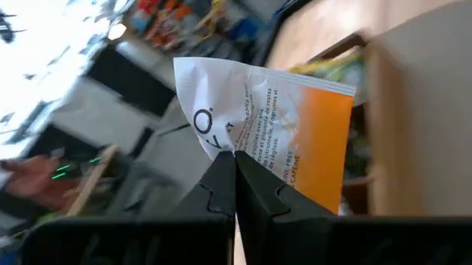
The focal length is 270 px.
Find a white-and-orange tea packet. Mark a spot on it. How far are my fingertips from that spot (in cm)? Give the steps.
Where the fingertips would meet: at (234, 165), depth: about 11.0 cm
White-and-orange tea packet: at (274, 137), depth: about 11.1 cm
Ahead = object depth - fingertip depth = 11.1 - 11.0 = 0.1 cm
Right of the fingertips: about 1.7 cm
Down from the fingertips: about -1.1 cm
Total distance = sqrt(ahead^2 + right^2 + down^2) = sqrt(0.1^2 + 1.7^2 + (-1.1)^2) = 2.0 cm
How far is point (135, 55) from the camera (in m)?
4.773
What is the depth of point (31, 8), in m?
3.734
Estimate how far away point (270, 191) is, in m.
0.071
